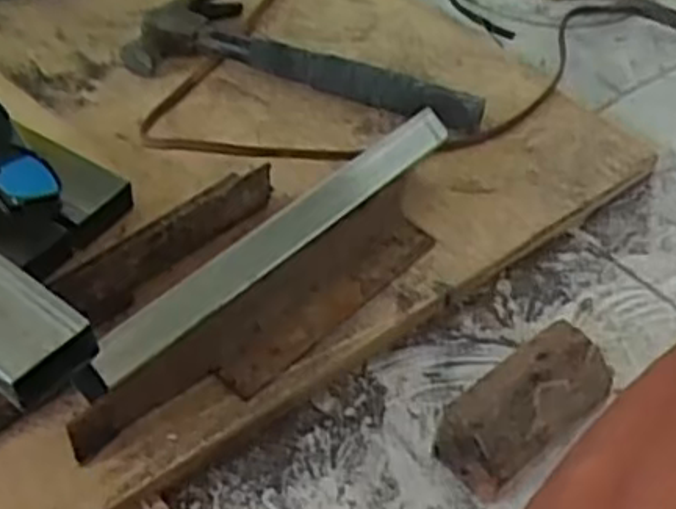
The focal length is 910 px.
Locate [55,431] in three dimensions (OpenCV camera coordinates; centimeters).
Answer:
(-15.9, 10.0, 50.2)

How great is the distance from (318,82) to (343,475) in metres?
0.34

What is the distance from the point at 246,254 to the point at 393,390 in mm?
123

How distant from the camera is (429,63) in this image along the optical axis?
76.5 cm

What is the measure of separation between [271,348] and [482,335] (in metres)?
0.14

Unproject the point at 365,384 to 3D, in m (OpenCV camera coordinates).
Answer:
(0.017, 0.080, 0.556)

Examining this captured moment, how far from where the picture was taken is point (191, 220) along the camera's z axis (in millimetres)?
574

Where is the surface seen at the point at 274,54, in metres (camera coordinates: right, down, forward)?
(-0.051, -0.162, 0.736)

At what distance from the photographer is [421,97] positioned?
70.4cm

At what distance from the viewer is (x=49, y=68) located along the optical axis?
74.0 centimetres

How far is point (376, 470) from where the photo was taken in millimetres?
516

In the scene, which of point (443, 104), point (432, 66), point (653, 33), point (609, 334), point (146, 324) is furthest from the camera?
point (653, 33)

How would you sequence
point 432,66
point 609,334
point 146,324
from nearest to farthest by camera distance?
1. point 146,324
2. point 609,334
3. point 432,66

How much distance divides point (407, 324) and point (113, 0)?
433 millimetres

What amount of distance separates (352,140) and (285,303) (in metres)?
0.17

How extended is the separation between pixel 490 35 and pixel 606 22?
0.368ft

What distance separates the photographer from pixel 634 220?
2.201 ft

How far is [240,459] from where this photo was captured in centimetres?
51.6

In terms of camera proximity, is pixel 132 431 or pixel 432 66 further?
pixel 432 66

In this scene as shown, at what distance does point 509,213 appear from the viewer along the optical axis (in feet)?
2.08

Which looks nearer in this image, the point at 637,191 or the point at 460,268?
the point at 460,268

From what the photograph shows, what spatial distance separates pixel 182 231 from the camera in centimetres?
57.2

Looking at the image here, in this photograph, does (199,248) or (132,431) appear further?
(199,248)
